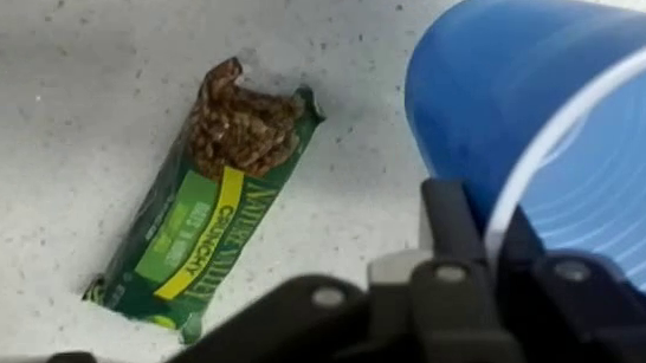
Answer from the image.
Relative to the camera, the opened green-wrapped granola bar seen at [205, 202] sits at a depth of 12.5in.
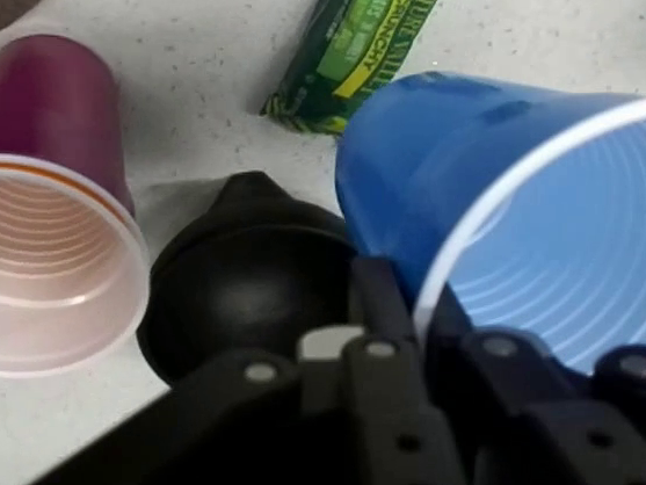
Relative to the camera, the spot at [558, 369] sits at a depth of 5.1in.
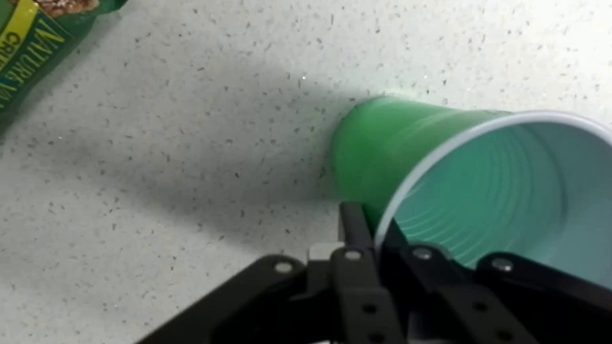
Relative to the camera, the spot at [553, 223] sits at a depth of 8.3in.
